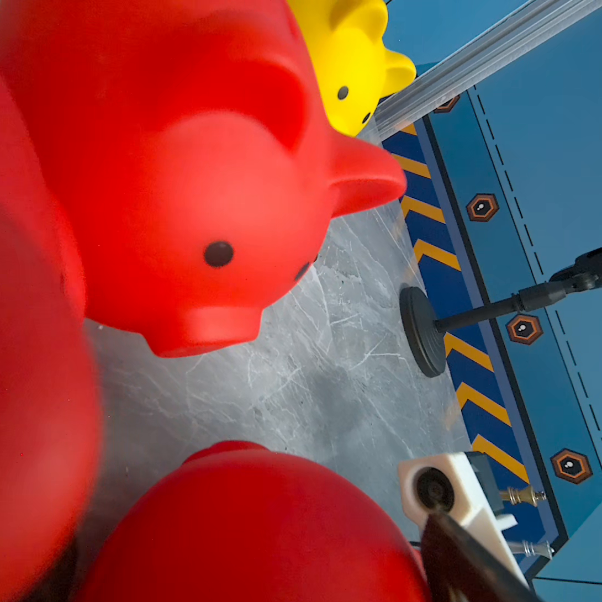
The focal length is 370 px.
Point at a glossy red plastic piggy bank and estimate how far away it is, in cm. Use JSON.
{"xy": [253, 562], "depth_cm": 7.2}
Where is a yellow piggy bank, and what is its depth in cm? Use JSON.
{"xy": [360, 72], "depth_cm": 22.6}
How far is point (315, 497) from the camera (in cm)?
8.6
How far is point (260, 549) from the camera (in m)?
0.074
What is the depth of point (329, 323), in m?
0.280
